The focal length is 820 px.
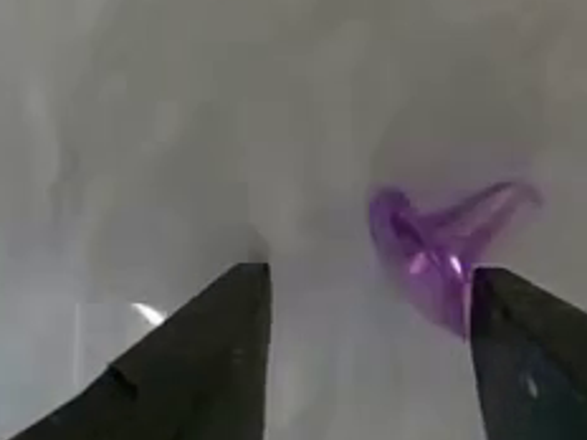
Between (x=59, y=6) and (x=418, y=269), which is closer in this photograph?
(x=59, y=6)

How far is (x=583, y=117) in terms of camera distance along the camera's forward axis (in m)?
0.109

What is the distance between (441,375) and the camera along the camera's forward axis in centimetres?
12.4

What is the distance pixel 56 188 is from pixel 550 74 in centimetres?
6.4

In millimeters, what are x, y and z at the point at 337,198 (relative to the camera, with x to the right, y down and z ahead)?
(6, -3, 107)

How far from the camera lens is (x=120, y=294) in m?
0.107

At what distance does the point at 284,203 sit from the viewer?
0.348ft

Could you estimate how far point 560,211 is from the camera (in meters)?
0.115

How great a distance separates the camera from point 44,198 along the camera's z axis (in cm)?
9.9

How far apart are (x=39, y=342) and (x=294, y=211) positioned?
3.7 cm

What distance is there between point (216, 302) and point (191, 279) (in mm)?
16

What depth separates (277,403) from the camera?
12.0 cm

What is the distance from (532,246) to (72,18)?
7.0 centimetres

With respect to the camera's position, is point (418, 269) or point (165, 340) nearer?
point (165, 340)

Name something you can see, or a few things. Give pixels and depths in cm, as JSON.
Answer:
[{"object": "small purple trinket", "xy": [449, 233], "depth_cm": 11.3}]

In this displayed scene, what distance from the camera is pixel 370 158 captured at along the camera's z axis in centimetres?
10.6

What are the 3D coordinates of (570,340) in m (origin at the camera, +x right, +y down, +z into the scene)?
(0.028, 0.012, 0.083)

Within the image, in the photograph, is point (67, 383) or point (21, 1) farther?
point (67, 383)
